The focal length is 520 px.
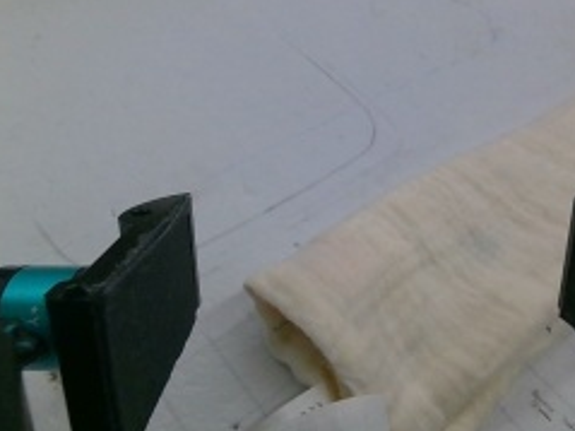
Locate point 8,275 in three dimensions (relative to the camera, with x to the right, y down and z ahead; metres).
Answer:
(-0.042, 0.009, 0.082)

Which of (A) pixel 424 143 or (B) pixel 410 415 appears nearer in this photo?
(B) pixel 410 415

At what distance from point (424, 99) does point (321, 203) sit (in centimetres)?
9.1

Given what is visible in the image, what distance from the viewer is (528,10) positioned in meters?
0.330

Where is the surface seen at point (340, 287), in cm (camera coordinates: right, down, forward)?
(1.6, 2.1, 15.0)

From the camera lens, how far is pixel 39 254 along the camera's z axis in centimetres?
17.7

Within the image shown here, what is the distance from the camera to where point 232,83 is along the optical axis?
0.800ft

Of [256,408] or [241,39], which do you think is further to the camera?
[241,39]

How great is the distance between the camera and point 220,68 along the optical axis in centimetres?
24.9

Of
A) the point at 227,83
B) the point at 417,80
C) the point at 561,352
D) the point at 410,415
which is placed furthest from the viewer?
the point at 417,80

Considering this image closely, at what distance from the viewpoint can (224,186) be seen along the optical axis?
0.204 meters

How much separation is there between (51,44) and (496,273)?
216 mm

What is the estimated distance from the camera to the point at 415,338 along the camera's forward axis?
0.157 m

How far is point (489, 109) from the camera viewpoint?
256 millimetres

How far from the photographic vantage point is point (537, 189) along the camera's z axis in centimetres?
19.3

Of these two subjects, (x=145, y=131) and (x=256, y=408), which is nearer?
(x=256, y=408)

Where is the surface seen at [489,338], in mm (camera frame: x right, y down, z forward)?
(61, 37, 154)

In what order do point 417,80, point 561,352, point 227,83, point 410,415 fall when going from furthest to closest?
point 417,80 → point 227,83 → point 561,352 → point 410,415

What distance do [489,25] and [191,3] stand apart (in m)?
0.179

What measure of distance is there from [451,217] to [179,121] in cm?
11.9

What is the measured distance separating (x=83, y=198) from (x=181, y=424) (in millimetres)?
90

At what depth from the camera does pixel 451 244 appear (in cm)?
17.8

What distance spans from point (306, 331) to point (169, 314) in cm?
5.9
